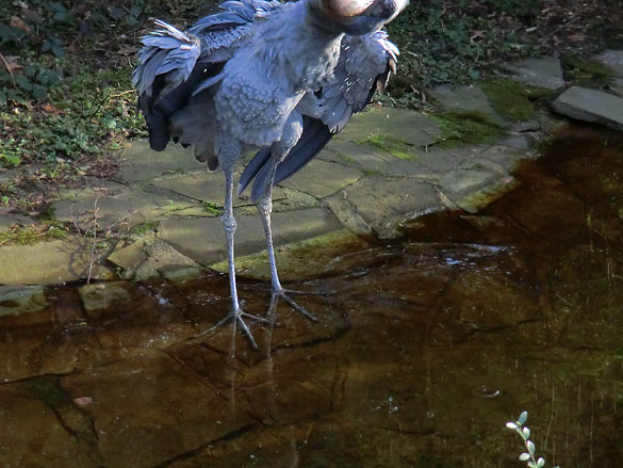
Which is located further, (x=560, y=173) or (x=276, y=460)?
(x=560, y=173)

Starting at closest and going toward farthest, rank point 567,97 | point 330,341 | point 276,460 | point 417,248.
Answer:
point 276,460, point 330,341, point 417,248, point 567,97

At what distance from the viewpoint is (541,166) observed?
4860mm

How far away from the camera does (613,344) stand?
352 centimetres

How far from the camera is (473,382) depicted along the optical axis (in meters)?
3.27

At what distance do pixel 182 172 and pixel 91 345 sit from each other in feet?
4.60

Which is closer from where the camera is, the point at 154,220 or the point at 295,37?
the point at 295,37

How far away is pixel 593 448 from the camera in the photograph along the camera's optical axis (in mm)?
2975

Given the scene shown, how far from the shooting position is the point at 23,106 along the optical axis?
493 cm

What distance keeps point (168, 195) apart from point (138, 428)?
5.10ft

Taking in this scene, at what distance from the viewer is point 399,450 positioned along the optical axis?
2.95 meters

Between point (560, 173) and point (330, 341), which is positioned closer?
point (330, 341)

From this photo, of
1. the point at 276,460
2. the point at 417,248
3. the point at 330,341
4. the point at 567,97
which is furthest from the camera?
the point at 567,97

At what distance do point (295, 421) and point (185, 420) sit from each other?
37 cm

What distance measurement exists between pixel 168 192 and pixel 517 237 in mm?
1651

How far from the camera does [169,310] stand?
357 centimetres

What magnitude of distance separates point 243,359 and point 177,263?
0.67 m

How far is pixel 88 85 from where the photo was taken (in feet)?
17.1

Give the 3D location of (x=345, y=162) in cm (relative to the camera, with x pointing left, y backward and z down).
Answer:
(-18, -476, -38)

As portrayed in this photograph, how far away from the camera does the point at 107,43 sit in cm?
568

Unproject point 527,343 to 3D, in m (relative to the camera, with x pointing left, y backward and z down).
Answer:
(-0.83, -3.49, 0.42)

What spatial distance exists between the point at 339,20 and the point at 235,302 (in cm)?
131

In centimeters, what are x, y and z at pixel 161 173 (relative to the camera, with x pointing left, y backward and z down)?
(75, -448, -30)
